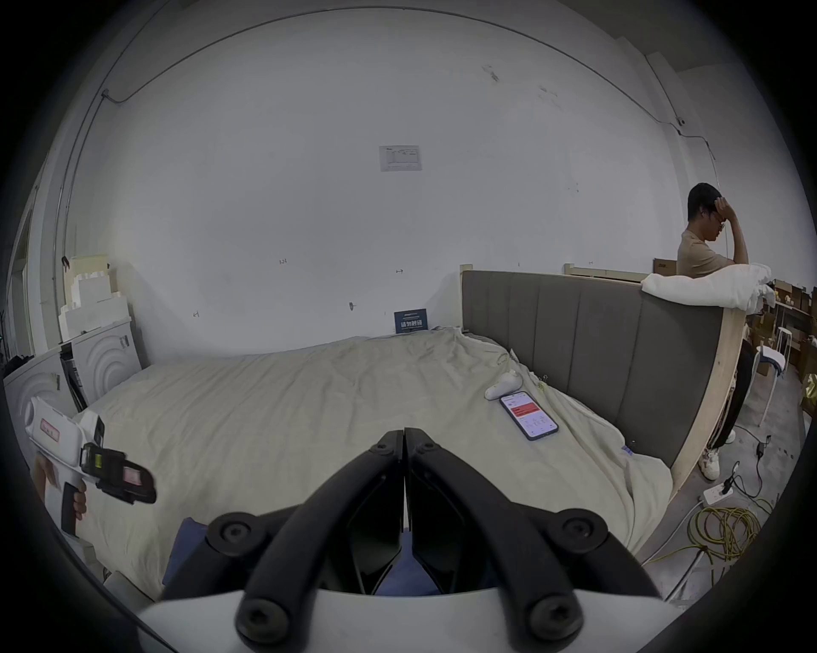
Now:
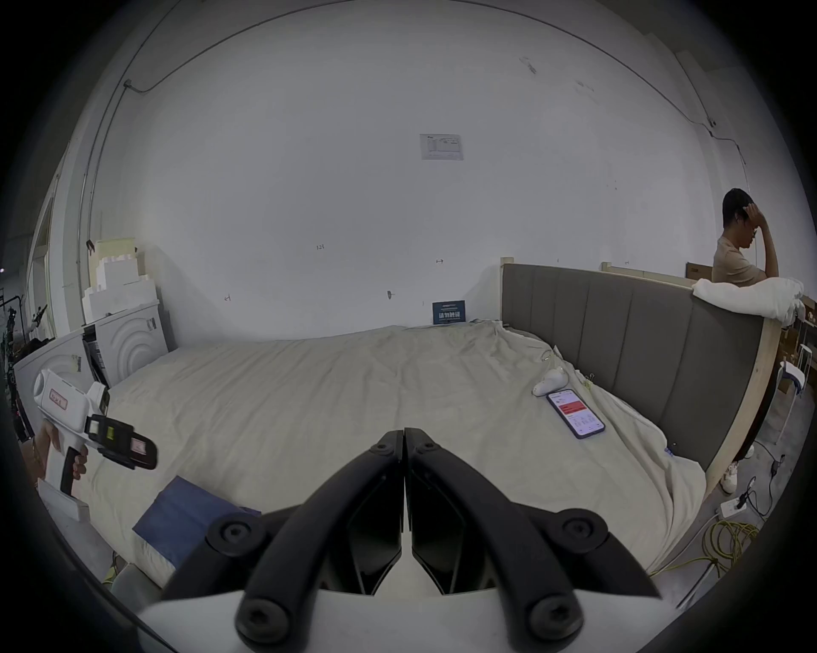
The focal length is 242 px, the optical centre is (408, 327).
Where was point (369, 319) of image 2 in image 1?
[333, 330]
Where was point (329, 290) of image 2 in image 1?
[293, 303]
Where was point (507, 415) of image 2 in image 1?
[457, 419]
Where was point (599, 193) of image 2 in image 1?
[560, 196]
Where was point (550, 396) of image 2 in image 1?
[503, 399]
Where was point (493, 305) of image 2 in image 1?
[454, 311]
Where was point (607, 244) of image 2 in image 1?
[570, 246]
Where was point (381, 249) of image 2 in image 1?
[342, 262]
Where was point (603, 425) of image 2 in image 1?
[556, 425]
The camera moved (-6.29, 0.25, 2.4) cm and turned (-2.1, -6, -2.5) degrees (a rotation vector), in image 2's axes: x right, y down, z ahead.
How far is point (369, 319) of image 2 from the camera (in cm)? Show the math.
Match in image 1: (333, 330)
Lens distortion: small
Corrected for the turn = (333, 330) rotated by (2.1, 6, 2.5) degrees = (360, 319)
Disparity in x = 360 - 369 = -9 px, too small to triangulate
Estimated depth: about 126.5 cm
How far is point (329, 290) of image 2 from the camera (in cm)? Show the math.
Match in image 1: (293, 303)
Lens distortion: too large to triangulate
Estimated depth: about 121.3 cm
